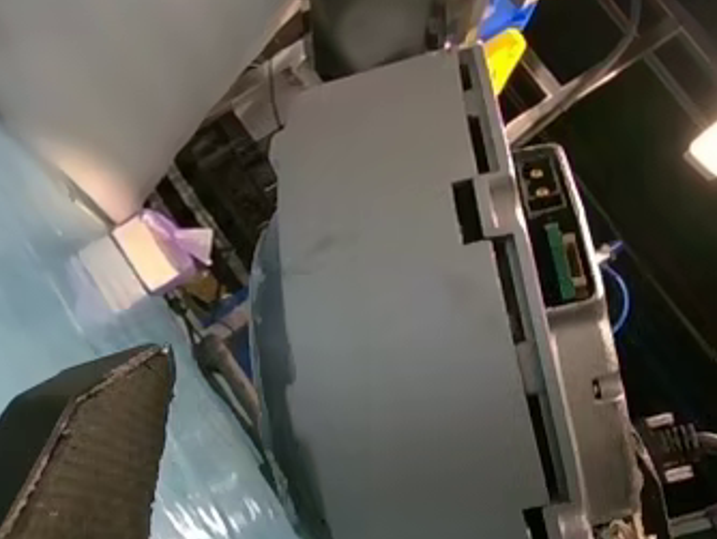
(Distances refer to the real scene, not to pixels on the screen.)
1. Please give distance of pixel 454,91 from pixel 462,273. Roughly is fine. Reply in plain English.
Around 3 cm.
2. Work out how far pixel 350,413 is from pixel 396,127. Roughly is fine. Reply in plain English.
About 4 cm.
3. Tell me how far into the scene pixel 396,127 sits, measured from the camera. Roughly is fine. Reply in plain English.
Roughly 11 cm.
4. In this picture, how far from the camera is pixel 462,273? Roughly is fine. Reply in plain English.
10 cm, roughly.
5. I want to know how far pixel 350,413 is from the camera. Roughly is fine. Reply in plain English.
About 10 cm from the camera.
6. What's the range from the camera to pixel 612,406? Roughly is fine. Reply in plain English.
The camera is 11 cm from pixel 612,406.
